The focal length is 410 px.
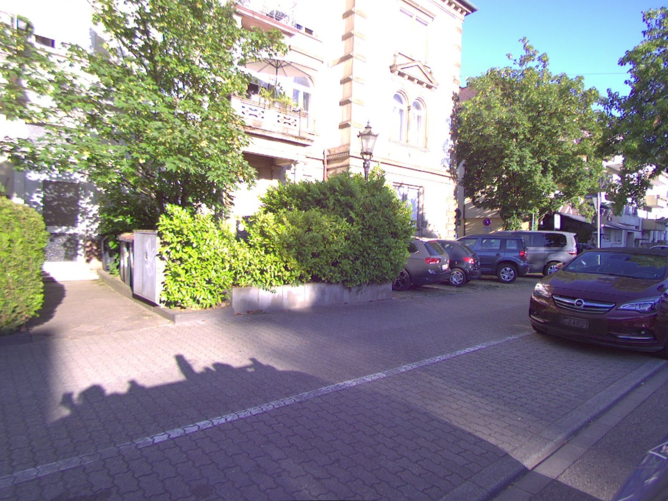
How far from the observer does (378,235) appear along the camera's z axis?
29.0ft

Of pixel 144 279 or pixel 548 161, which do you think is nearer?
pixel 144 279

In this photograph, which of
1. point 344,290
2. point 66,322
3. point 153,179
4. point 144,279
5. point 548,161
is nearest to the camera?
point 66,322

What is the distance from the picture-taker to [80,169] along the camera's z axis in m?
8.43

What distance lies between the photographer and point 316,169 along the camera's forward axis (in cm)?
1737

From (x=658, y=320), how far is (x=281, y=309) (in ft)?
18.2

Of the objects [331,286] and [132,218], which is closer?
[331,286]

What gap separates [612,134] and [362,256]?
8.79 metres

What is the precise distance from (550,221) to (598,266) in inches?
1089

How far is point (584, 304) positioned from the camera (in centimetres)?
569

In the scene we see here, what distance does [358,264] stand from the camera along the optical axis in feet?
27.6

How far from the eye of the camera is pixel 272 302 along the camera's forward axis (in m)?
7.52

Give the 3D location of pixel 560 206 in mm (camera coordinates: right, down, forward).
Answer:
(14294, -2712, 26321)

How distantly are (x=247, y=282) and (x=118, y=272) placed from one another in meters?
4.40

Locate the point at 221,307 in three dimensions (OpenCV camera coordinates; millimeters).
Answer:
(-1857, 905, 6827)

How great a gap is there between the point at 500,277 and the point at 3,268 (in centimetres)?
1463

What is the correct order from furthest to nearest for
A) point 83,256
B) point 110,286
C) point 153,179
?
point 83,256, point 110,286, point 153,179

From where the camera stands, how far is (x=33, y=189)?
10057 millimetres

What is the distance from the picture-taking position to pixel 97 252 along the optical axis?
35.4 ft

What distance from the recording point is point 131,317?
6468mm

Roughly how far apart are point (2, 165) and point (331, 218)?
7779 millimetres

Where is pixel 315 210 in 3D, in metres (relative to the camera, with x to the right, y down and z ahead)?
(-0.37, -0.74, 7.96)

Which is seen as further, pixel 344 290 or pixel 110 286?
pixel 110 286
